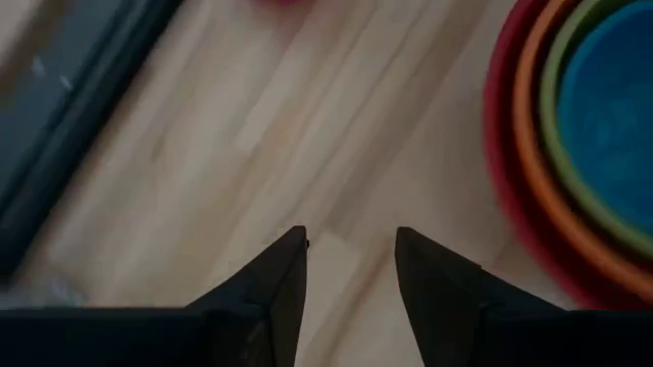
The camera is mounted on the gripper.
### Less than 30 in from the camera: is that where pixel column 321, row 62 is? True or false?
True.

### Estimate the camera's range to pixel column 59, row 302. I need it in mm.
Looks like 322 mm.

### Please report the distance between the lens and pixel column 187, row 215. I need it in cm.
I'd estimate 31.3 cm.

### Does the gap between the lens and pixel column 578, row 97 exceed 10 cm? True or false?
True.

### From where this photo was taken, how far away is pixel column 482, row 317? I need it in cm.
Its depth is about 6.0 cm.

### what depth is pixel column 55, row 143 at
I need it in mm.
Roughly 328 mm from the viewpoint.

